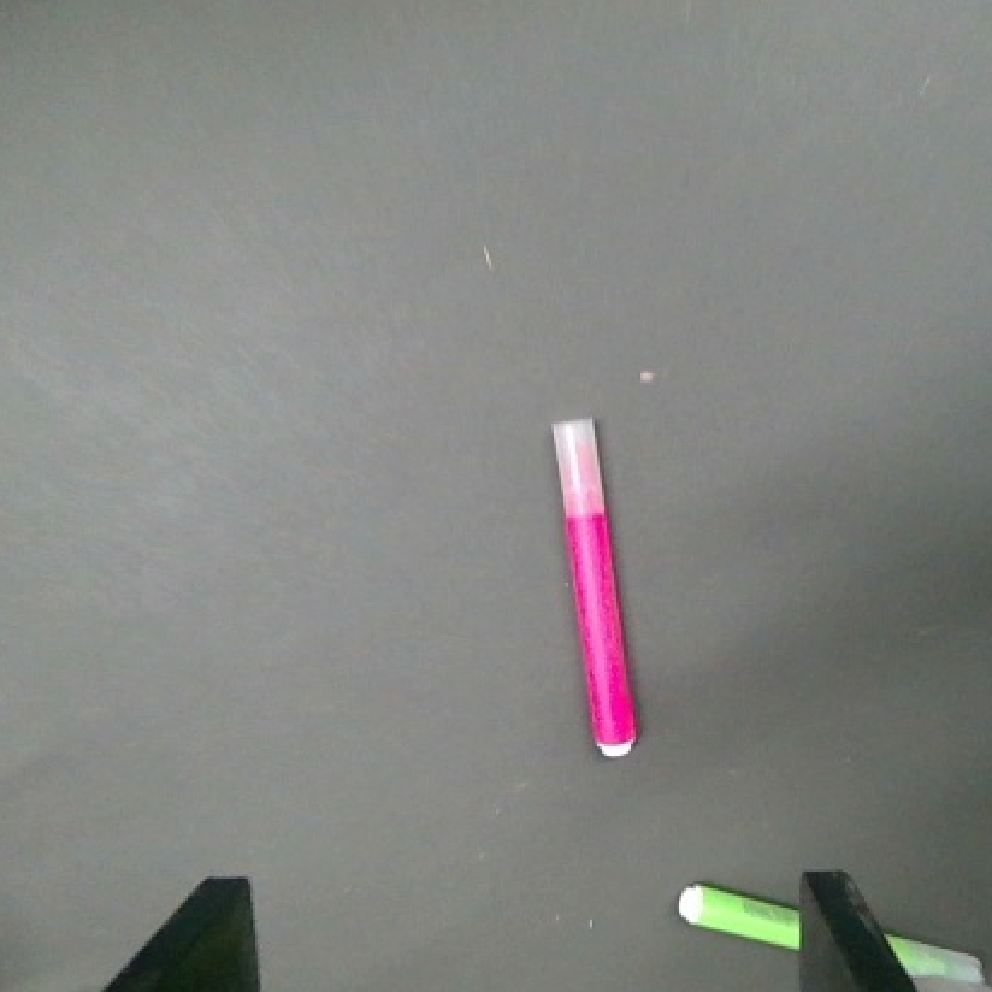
fingertip approach distance the pink marker located at column 600, row 632: 8 inches.
in-plane offset from the tool axis to the pink marker located at column 600, row 632: 1 inch right, 1 inch up.
